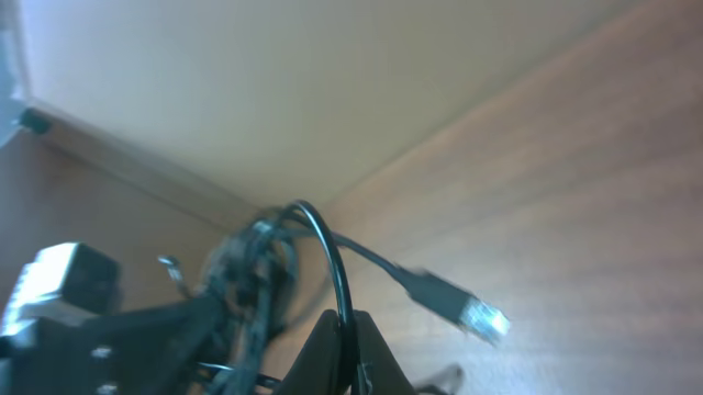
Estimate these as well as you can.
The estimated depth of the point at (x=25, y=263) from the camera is 78.0 centimeters.
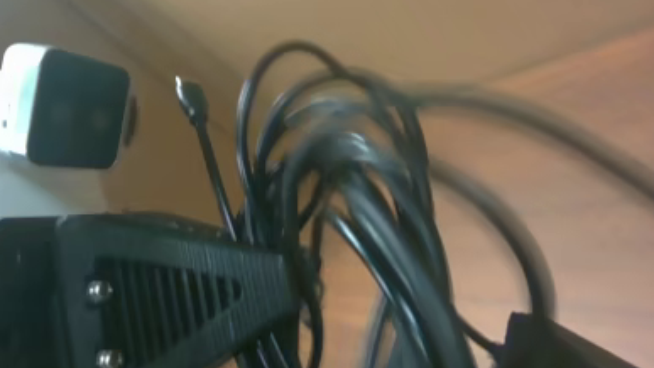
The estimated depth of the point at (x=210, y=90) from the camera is 105.3 centimeters.
